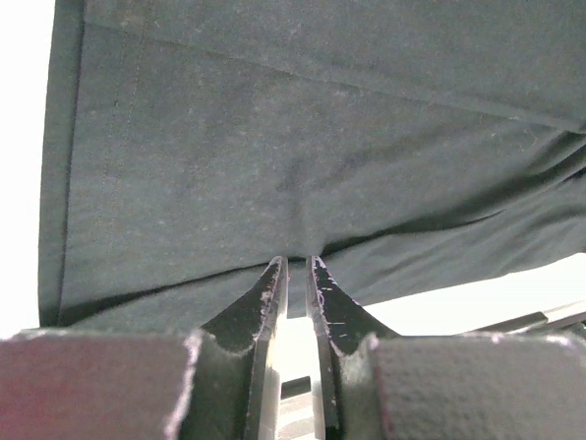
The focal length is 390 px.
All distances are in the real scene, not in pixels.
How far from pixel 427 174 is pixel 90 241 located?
207 mm

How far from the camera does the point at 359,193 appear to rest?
244 millimetres

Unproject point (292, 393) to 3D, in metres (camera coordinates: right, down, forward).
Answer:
(0.000, 0.186, 0.409)

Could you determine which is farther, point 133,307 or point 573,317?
point 573,317

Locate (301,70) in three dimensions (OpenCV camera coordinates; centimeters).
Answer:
(0.4, -7.0, 17.9)

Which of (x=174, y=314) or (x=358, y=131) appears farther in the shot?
(x=174, y=314)

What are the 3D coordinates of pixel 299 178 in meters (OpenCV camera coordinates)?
(0.004, -0.024, 0.222)

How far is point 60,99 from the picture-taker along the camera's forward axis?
0.506 feet

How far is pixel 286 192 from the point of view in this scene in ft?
0.738

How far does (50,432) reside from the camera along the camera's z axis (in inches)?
1.11

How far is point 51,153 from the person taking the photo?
16.6cm

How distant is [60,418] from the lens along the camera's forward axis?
0.029m

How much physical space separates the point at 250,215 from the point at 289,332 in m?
0.147

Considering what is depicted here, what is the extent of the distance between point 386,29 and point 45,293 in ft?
0.754

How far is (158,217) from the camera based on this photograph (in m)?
0.207

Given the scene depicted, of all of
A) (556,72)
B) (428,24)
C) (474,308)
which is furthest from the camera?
(474,308)

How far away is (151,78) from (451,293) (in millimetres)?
341

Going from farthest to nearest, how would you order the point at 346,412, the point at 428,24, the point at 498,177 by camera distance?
the point at 498,177, the point at 428,24, the point at 346,412

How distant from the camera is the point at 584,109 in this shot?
259mm

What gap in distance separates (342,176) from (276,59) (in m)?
0.084

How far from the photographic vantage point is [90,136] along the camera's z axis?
0.546ft

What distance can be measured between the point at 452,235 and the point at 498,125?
97 millimetres

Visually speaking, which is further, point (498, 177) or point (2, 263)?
point (498, 177)
